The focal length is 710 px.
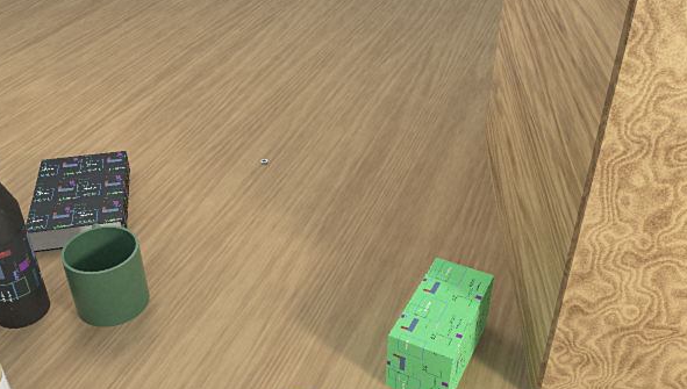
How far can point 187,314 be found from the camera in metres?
0.789

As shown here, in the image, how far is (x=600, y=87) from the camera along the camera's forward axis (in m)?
0.522

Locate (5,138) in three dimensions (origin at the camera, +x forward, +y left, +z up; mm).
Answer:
(1102, 531, 88)

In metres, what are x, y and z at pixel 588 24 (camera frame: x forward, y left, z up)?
(0.558, -0.191, 0.132)

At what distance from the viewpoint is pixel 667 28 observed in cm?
47.2

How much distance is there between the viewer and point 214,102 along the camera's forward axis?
3.940ft

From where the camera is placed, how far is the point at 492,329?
0.773 metres

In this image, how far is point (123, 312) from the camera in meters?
0.770

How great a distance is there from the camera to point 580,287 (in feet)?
1.985

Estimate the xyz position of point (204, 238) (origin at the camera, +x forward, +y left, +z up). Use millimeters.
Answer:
(900, 178, -56)

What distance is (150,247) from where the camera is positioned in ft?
2.901

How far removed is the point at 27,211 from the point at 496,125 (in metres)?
0.648

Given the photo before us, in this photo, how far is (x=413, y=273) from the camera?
0.847 meters
